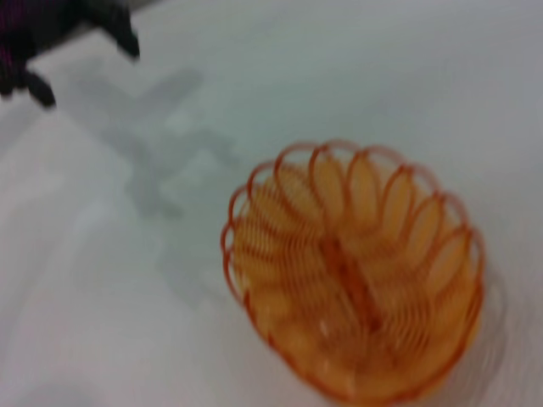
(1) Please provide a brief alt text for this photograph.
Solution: Orange woven basket on a pale surface
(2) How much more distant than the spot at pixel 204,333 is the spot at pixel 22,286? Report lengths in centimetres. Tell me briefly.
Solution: Close to 7.0 centimetres.
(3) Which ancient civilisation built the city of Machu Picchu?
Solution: Machu Picchu was built by the Inca civilisation.
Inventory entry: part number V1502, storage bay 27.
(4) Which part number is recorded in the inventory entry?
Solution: V1502
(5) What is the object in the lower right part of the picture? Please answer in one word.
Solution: Basket
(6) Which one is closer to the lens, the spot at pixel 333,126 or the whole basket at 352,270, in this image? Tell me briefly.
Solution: That would be the whole basket at 352,270.
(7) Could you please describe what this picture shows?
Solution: The picture is a blurry view of an orange basket with a looped rim resting on a pale surface, with dark gripper fingers at the upper left and their shadow nearby.
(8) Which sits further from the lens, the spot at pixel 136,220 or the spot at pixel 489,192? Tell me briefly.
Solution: I think the spot at pixel 136,220.
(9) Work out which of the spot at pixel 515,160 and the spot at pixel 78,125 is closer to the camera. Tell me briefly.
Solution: The spot at pixel 515,160 is closer to the camera.
